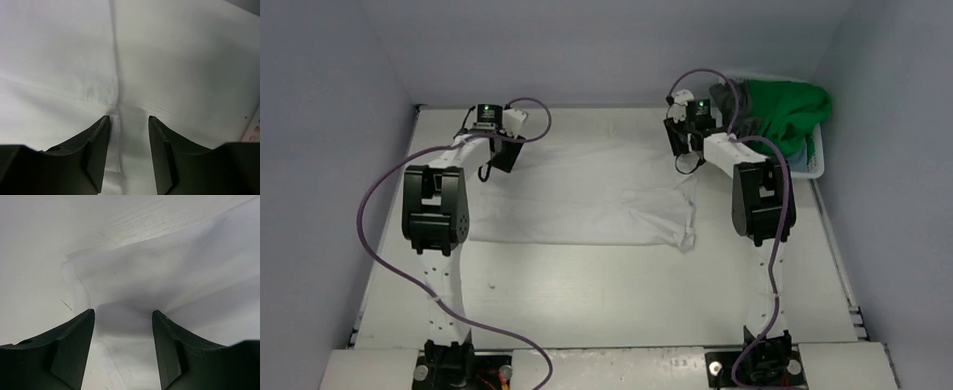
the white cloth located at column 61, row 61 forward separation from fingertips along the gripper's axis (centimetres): 4
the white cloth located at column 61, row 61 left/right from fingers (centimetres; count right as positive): -6
